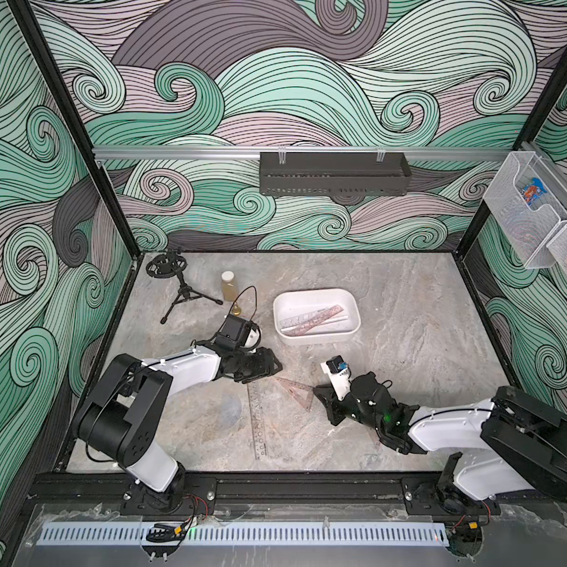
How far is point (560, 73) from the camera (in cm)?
80.9
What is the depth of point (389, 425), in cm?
68.2
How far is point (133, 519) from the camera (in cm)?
72.4
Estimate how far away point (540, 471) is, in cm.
43.3
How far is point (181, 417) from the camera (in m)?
0.87
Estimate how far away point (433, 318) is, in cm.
105.4
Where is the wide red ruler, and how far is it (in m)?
(300, 329), 1.017 m
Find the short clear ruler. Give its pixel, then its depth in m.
(295, 318), 1.054 m
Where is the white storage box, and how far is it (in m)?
(301, 315), 1.058 m
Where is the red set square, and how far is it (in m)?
(304, 393), 0.900 m
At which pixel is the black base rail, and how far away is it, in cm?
(197, 490), 76.8 cm
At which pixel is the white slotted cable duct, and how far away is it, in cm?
(47, 535), 70.4 cm
